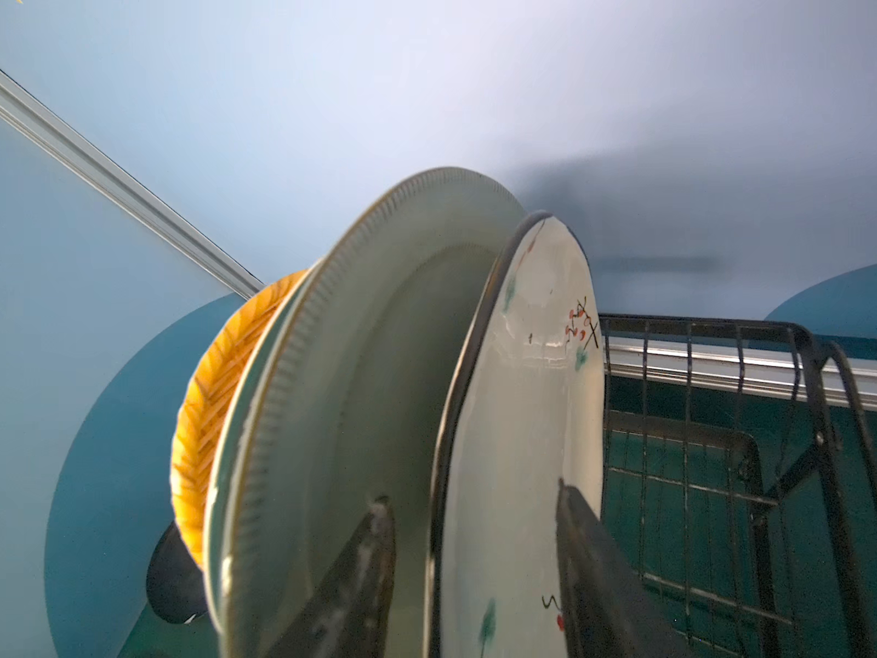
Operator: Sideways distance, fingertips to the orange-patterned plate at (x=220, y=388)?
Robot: left by 0.108 m
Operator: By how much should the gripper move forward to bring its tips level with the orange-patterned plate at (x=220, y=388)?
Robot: around 0.072 m
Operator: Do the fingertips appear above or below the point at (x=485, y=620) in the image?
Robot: above
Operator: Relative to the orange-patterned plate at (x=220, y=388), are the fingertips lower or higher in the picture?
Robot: lower
